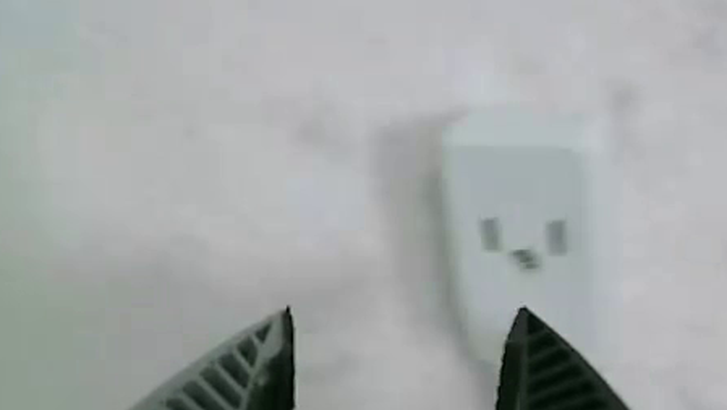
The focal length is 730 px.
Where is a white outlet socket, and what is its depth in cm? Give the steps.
Position in the image: (520, 229)
Endpoints: (444, 249), (591, 234)
Apparent size = sqrt((591 - 444)^2 + (249 - 234)^2) = 148 px
Actual size: about 2.9 cm
Depth = focal length * actual size / apparent size = 730 * 2.9 / 148 = 14.3 cm
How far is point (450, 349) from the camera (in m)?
0.162
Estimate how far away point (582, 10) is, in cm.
13.5
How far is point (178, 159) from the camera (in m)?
0.157
